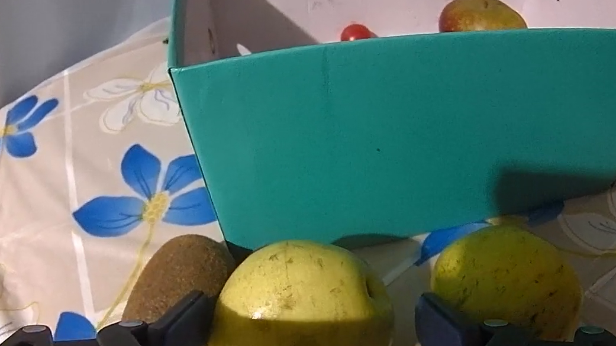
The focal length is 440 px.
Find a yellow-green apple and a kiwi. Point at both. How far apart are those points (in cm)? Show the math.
Yellow-green apple: at (305, 326), depth ≈ 13.0 cm
Kiwi: at (174, 278), depth ≈ 16.9 cm
Gap across the image ≈ 5.3 cm
Depth gap = 16.9 - 13.0 = 3.9 cm
Straight-line distance = √(gap across the image² + depth gap²) = √(5.3² + 3.9²) = 6.6 cm
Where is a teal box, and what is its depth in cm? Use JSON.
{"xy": [428, 136], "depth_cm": 17.0}
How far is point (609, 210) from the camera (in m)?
0.218
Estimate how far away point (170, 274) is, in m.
0.171
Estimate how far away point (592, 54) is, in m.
0.153
